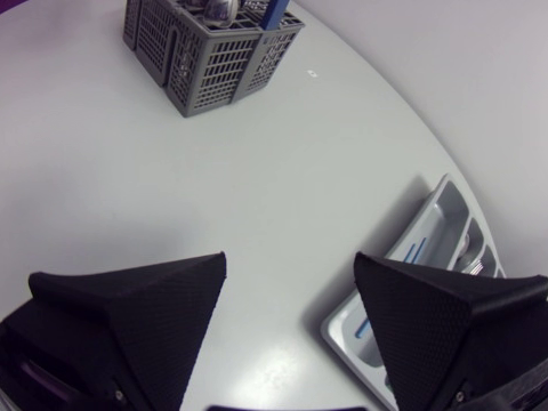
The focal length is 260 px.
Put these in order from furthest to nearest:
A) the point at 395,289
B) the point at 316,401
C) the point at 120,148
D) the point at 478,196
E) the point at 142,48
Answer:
the point at 478,196 > the point at 142,48 > the point at 120,148 > the point at 316,401 > the point at 395,289

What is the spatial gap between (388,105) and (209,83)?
1.387 feet

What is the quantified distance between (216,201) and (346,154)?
211 mm

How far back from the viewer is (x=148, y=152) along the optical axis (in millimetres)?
248

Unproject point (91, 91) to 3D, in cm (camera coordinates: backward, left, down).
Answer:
(-24.3, 23.1, -13.6)

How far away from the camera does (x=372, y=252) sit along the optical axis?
0.31 m

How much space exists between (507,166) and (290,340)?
66.4cm

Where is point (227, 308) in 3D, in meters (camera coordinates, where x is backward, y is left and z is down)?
(-0.218, 0.042, 0.093)

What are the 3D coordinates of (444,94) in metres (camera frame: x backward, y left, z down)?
(-0.499, -0.420, -0.274)

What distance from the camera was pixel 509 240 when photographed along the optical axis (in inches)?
20.94

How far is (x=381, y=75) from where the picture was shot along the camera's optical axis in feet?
1.93

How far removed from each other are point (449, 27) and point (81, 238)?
755mm

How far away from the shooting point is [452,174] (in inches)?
20.38

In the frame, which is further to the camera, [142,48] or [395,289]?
[142,48]

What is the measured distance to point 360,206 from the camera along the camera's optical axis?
1.100 feet

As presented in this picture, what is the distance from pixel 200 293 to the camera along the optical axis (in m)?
0.09

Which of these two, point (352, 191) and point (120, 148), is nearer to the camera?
point (120, 148)

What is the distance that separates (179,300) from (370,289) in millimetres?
69

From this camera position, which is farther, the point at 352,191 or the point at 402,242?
the point at 352,191

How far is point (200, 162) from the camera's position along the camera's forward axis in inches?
10.56

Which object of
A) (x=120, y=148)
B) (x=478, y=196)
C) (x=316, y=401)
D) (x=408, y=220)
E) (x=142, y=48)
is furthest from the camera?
(x=478, y=196)

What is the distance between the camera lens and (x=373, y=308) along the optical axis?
8.8cm

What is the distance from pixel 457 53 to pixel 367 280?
2.083 ft
